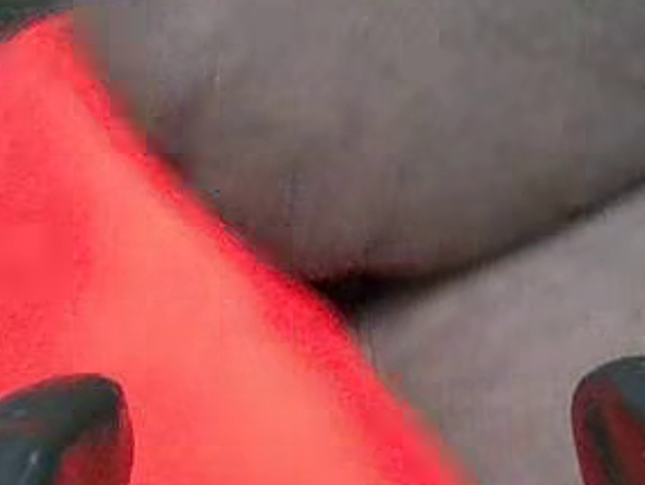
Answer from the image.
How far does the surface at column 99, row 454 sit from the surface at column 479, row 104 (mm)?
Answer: About 186 millimetres apart.
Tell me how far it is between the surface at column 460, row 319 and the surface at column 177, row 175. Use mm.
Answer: That's roughly 91 millimetres.
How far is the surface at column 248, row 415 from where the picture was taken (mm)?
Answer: 199 millimetres.
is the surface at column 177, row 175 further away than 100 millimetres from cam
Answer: Yes.
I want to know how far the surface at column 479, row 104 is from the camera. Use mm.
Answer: It's roughly 253 millimetres from the lens.
